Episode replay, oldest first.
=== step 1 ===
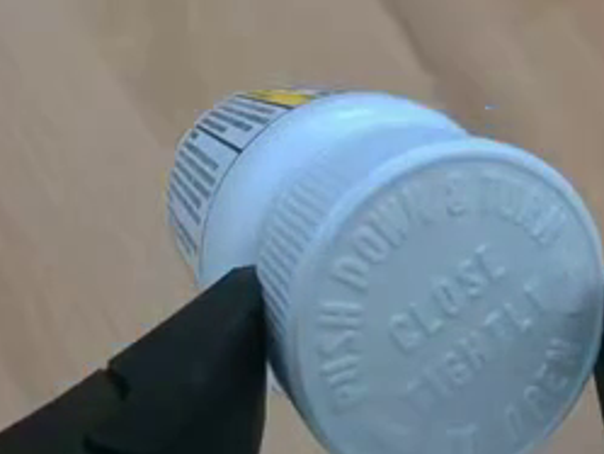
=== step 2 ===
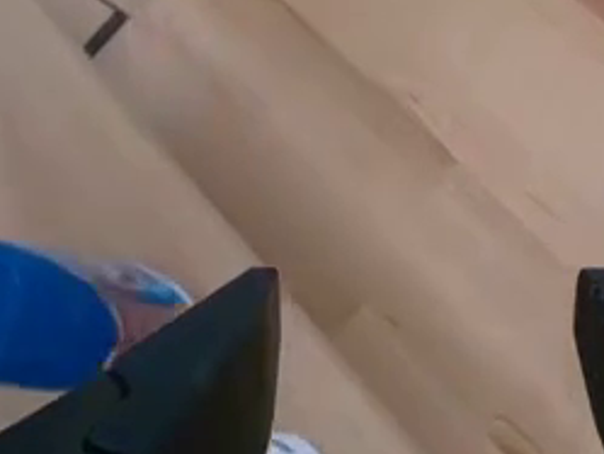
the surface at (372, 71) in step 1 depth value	8.9 inches
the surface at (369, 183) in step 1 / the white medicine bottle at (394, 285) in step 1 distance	0.5 inches
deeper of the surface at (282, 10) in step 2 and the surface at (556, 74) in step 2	the surface at (282, 10) in step 2
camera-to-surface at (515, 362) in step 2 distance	16.0 inches
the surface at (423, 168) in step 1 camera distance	3.5 inches
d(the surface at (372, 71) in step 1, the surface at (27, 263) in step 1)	4.9 inches
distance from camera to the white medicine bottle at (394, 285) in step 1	3.6 inches
